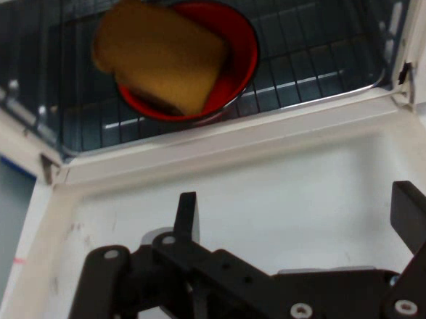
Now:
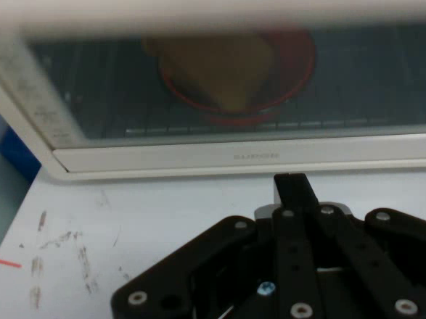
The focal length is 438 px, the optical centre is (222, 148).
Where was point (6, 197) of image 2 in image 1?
[24, 196]
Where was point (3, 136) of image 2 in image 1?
hidden
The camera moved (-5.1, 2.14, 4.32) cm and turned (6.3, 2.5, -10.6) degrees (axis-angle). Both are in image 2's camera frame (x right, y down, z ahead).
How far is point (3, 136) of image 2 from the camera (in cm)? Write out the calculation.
Same point in image 1: hidden, so can't triangulate
Estimated depth: about 68.2 cm
